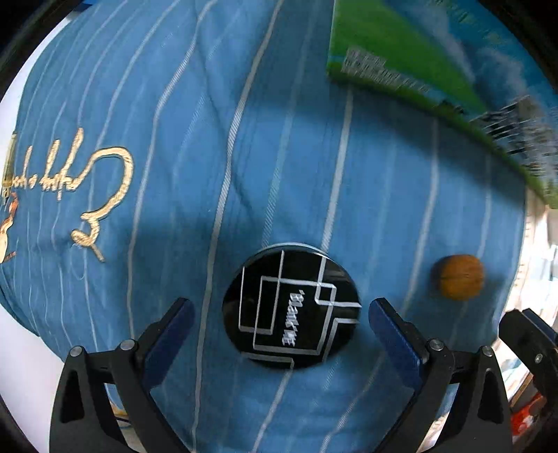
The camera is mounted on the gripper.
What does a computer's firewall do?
Filters network traffic to block unwanted connections
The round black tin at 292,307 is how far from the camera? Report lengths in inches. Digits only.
4.6
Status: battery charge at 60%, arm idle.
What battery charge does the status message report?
60%
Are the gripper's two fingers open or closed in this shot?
The gripper's fingers are open, with a gap between them.
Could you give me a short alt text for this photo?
A robot gripper reaches toward a round black object with white lines on a blue striped cloth.
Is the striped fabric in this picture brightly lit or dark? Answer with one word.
Bright
